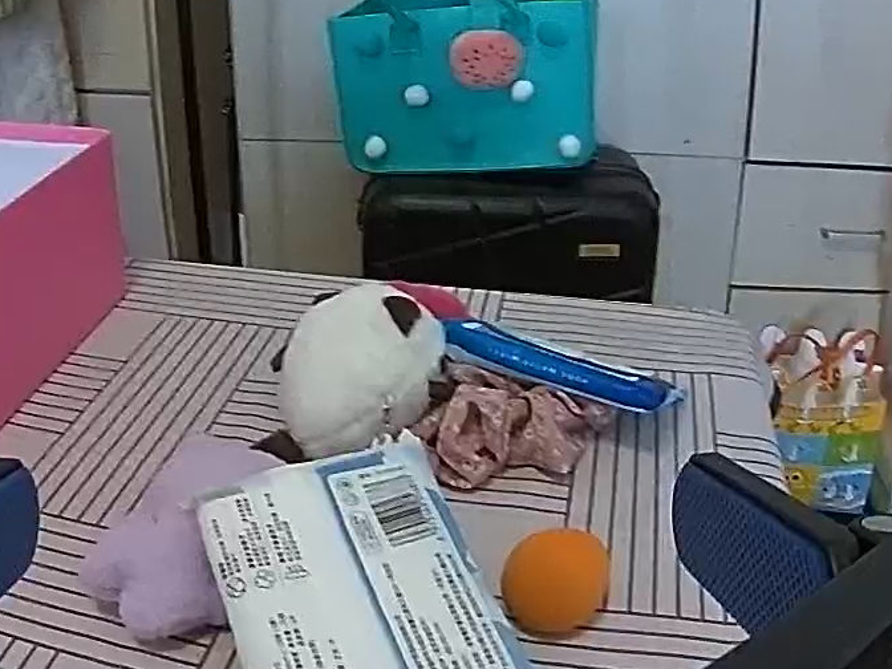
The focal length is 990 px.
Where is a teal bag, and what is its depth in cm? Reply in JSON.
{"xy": [457, 68], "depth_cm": 108.0}
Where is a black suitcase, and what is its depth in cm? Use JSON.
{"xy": [582, 230], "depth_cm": 110.4}
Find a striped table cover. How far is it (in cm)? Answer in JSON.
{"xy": [177, 363], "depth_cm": 54.8}
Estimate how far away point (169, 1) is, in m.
1.48
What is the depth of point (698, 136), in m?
1.26
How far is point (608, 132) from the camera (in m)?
1.28
